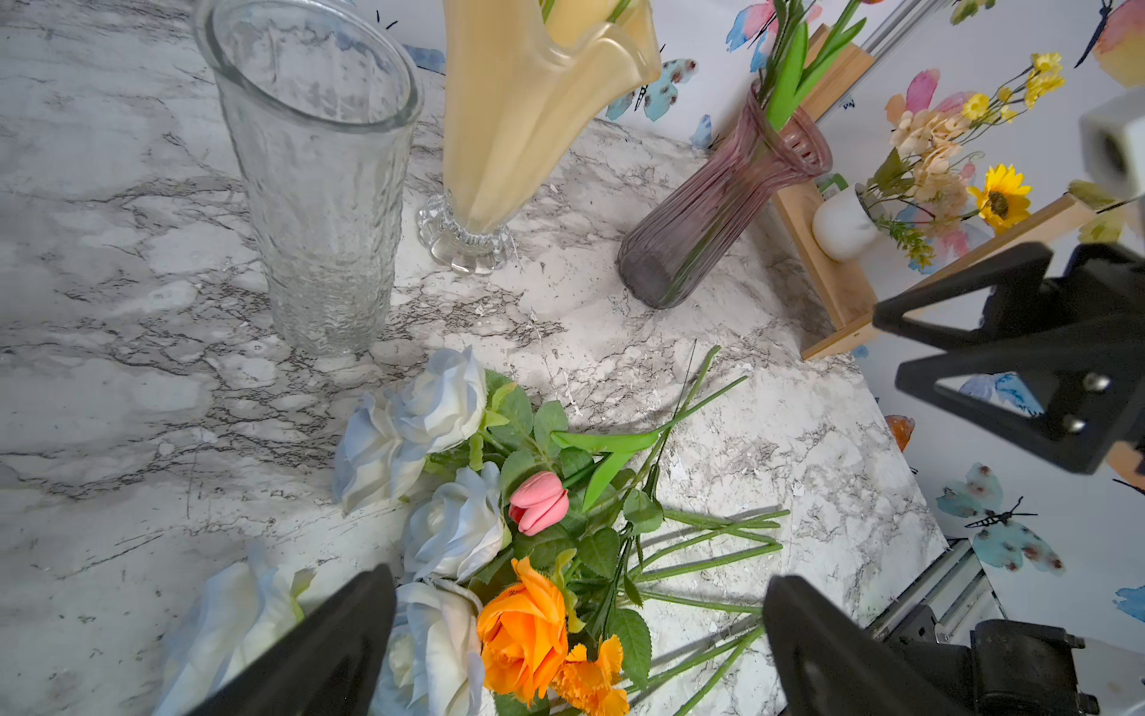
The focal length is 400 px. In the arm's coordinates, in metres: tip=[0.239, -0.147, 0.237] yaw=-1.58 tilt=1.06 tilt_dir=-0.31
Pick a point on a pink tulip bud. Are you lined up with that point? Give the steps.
Pink tulip bud: pixel (538, 503)
Spot straight below the gripper: (444, 602)
Offset right in the picture ≈ 0.054 m
Offset up in the picture ≈ 0.053 m
Picture right, in the arm's axes = (cos(yaw), sin(yaw)) = (cos(-1.58), sin(-1.58)) = (-0.009, -1.000)
Picture up, in the arm's axes = (-sin(yaw), cos(yaw)) = (1.000, -0.009)
Move = offset right × picture right + offset up × picture up = 0.054 × (-0.009, -1.000) + 0.053 × (1.000, -0.009) = (0.053, -0.054) m
Target = tip + move = (0.239, -0.147) + (0.053, -0.054) = (0.292, -0.201) m
Distance to move = √(0.053² + (-0.054)²) = 0.076 m
Lined up (within 0.02 m)? 0.076 ≥ 0.02, so no
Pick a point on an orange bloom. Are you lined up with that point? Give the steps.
Orange bloom: pixel (522, 630)
Spot straight below the gripper: (444, 602)
Offset right in the picture ≈ 0.042 m
Offset up in the picture ≈ -0.013 m
Picture right, in the arm's axes = (cos(yaw), sin(yaw)) = (cos(-1.58), sin(-1.58)) = (-0.009, -1.000)
Picture up, in the arm's axes = (-sin(yaw), cos(yaw)) = (1.000, -0.009)
Move = offset right × picture right + offset up × picture up = 0.042 × (-0.009, -1.000) + (-0.013) × (1.000, -0.009) = (-0.013, -0.042) m
Target = tip + move = (0.239, -0.147) + (-0.013, -0.042) = (0.226, -0.189) m
Distance to move = √((-0.013)² + (-0.042)²) = 0.044 m
Lined up (within 0.02 m)? 0.044 ≥ 0.02, so no
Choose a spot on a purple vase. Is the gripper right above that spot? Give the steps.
Purple vase: pixel (674, 247)
Spot straight below the gripper: (444, 602)
Offset right in the picture ≈ 0.177 m
Offset up in the picture ≈ 0.295 m
Picture right, in the arm's axes = (cos(yaw), sin(yaw)) = (cos(-1.58), sin(-1.58)) = (-0.009, -1.000)
Picture up, in the arm's axes = (-sin(yaw), cos(yaw)) = (1.000, -0.009)
Move = offset right × picture right + offset up × picture up = 0.177 × (-0.009, -1.000) + 0.295 × (1.000, -0.009) = (0.293, -0.180) m
Target = tip + move = (0.239, -0.147) + (0.293, -0.180) = (0.532, -0.327) m
Distance to move = √(0.293² + (-0.180)²) = 0.344 m
Lined up (within 0.02 m)? 0.344 ≥ 0.02, so no
